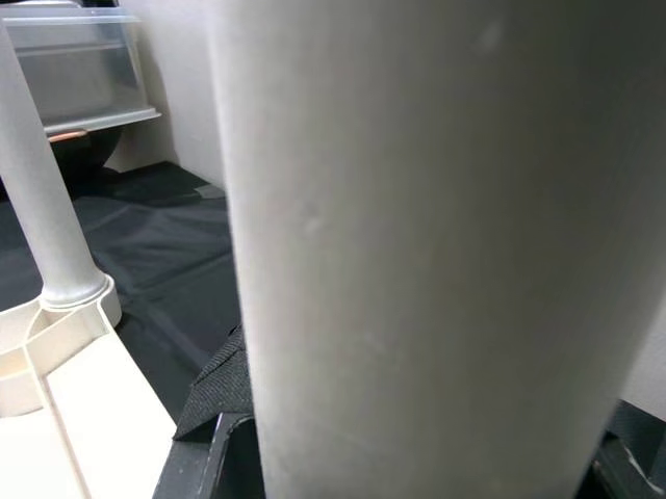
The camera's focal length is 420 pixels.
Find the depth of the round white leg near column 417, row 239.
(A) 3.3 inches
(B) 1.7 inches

B

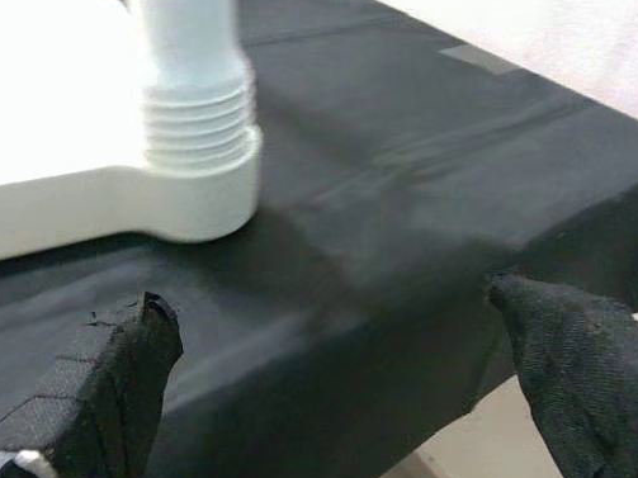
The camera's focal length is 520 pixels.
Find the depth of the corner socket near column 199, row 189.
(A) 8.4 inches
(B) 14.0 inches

A

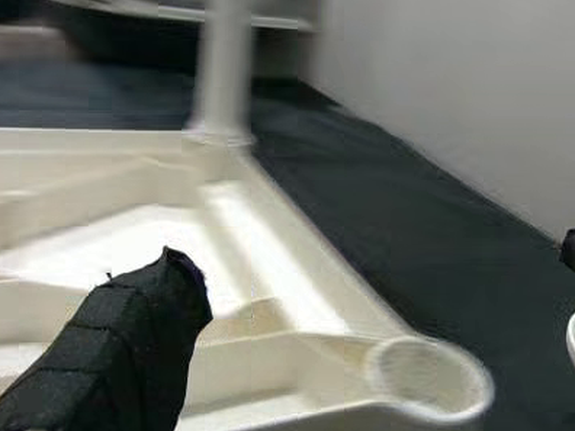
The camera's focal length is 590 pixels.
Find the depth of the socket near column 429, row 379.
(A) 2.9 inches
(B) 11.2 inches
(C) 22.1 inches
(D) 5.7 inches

B

